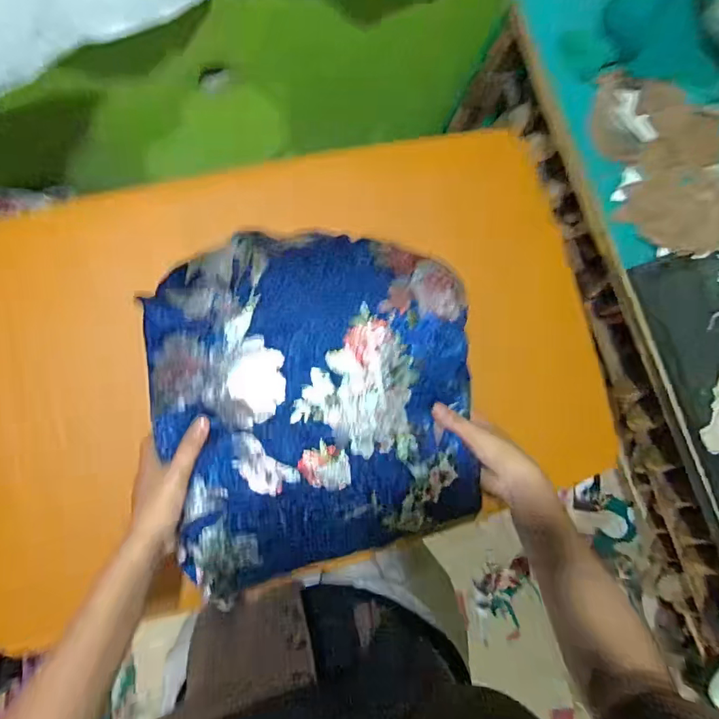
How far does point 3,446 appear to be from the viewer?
21.14 inches

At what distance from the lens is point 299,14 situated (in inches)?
33.17

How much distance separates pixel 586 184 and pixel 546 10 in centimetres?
29.2

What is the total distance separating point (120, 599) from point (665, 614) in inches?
51.72

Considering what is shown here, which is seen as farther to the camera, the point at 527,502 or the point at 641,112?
the point at 641,112

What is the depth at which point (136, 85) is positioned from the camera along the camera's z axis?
89.9 centimetres

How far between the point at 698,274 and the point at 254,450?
2.394ft

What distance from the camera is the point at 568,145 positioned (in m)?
0.803

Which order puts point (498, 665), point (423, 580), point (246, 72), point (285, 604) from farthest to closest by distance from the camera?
1. point (498, 665)
2. point (246, 72)
3. point (423, 580)
4. point (285, 604)

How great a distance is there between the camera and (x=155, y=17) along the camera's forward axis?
28.93 inches

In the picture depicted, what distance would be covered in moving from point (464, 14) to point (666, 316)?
2.019 ft

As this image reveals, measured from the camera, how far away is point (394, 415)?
1.552 ft

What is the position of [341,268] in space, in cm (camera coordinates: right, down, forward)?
(-1.7, -8.8, 48.5)

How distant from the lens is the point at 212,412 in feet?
1.497

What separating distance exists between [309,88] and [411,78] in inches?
7.54

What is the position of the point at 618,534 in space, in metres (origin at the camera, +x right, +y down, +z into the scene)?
(0.676, 0.457, 1.309)

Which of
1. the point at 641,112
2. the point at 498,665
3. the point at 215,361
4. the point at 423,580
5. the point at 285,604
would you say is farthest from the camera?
the point at 498,665

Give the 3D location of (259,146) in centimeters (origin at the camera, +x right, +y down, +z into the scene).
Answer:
(-20.3, -43.3, 102.0)

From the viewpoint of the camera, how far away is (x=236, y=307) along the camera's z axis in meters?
0.466

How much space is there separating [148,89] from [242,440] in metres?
0.780

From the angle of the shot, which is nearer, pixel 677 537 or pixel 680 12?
pixel 680 12

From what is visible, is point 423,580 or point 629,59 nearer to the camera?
point 423,580

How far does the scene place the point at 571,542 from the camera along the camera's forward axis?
1.505 ft
